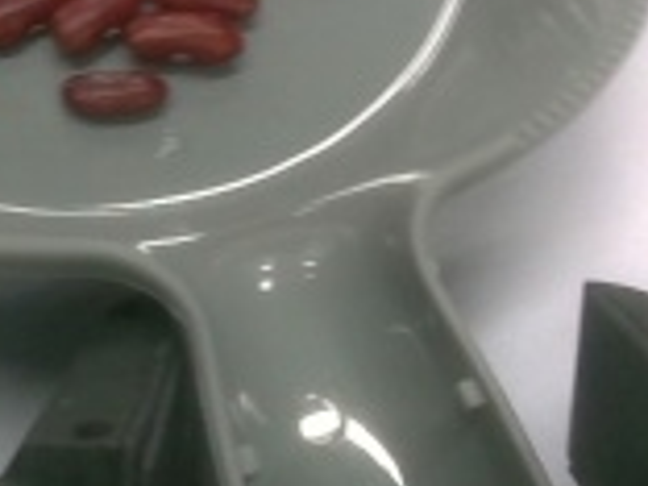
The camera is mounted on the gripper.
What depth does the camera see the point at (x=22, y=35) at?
Roughly 136 mm
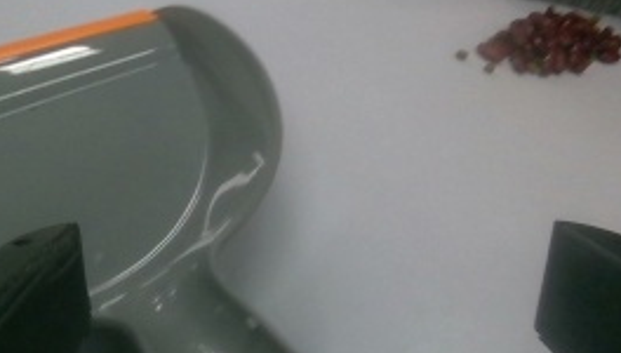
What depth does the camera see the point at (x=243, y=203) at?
Roughly 186 mm
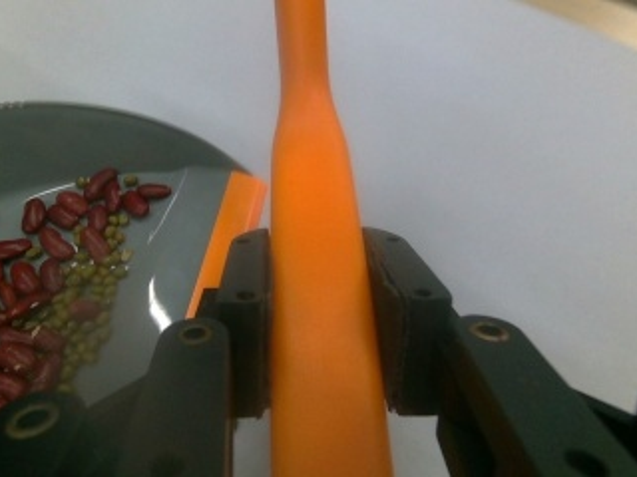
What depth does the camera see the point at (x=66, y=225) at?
Roughly 166 mm
